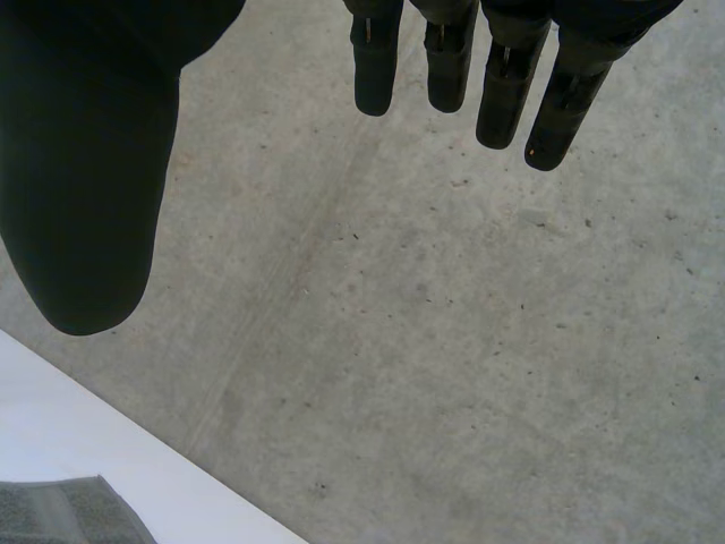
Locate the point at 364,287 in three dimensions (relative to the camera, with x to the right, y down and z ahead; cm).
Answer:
(0.9, 2.9, 67.8)

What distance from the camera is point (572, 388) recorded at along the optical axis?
0.61m

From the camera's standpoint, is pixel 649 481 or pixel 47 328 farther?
pixel 47 328

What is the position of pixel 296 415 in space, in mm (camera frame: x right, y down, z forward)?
(-94, 222, 672)

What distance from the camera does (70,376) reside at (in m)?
0.74

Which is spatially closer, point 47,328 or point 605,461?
point 605,461

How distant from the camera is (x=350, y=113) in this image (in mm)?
714

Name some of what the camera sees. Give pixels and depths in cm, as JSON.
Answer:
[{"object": "towel", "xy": [67, 512], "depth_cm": 46.1}]

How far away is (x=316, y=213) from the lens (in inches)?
27.75

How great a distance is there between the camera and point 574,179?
64.3cm

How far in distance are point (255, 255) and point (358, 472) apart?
363mm

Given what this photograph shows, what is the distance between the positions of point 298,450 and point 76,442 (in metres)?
0.31

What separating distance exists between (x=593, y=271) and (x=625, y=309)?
67 mm

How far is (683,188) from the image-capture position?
2.021 feet

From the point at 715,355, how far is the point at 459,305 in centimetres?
33.8

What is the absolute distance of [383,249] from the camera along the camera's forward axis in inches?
26.76

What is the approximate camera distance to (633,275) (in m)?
0.61
